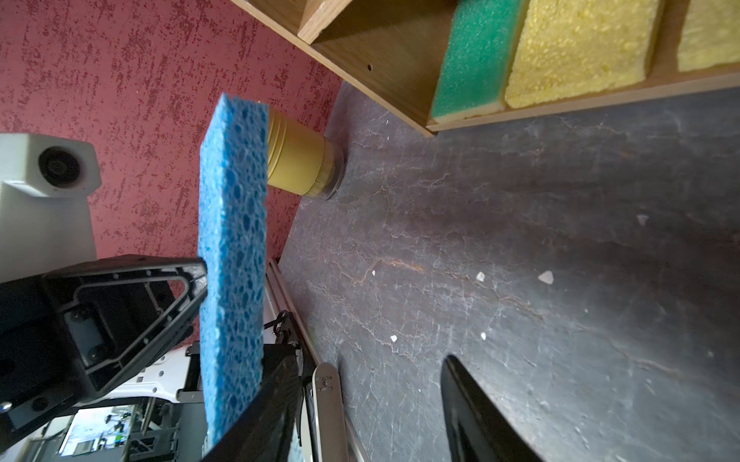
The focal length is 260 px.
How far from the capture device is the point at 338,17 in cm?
21.7

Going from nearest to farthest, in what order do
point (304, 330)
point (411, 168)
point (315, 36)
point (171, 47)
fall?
point (315, 36), point (411, 168), point (304, 330), point (171, 47)

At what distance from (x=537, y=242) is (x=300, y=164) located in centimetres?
33.9

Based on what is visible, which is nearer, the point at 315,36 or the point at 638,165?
the point at 638,165

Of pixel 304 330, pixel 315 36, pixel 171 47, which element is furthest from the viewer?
pixel 171 47

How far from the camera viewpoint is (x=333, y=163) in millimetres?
451

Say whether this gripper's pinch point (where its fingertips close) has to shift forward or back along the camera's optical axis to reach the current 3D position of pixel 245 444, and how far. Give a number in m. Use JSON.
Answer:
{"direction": "back", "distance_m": 0.035}

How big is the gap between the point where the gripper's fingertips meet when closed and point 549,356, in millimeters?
146

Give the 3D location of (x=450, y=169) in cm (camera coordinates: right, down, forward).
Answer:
(9.0, -5.5, 27.2)

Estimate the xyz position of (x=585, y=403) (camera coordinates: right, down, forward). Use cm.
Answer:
(12.9, 9.8, 15.1)

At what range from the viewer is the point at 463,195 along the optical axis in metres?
0.252

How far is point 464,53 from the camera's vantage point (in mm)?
237

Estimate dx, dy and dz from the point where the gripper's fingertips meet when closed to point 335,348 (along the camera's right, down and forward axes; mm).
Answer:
(-39, 110, 264)

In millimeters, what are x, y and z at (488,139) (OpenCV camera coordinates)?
(117, -75, 244)

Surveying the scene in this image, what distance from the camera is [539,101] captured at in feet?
0.624

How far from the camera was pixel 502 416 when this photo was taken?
66 millimetres

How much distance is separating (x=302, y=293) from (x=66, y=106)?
49.0cm

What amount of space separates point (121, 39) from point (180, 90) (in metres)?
0.098

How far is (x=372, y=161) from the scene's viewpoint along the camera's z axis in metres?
0.397

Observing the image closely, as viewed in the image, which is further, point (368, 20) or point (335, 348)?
point (335, 348)

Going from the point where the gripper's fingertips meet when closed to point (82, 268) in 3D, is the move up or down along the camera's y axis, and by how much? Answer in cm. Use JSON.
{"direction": "up", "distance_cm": 2.9}

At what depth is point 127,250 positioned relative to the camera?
20.70 inches

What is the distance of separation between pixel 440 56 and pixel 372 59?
0.292ft

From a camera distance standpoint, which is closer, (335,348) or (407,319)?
(407,319)

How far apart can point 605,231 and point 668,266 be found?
0.104 feet

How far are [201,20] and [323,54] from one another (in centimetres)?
44.1

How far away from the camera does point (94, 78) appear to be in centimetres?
43.5
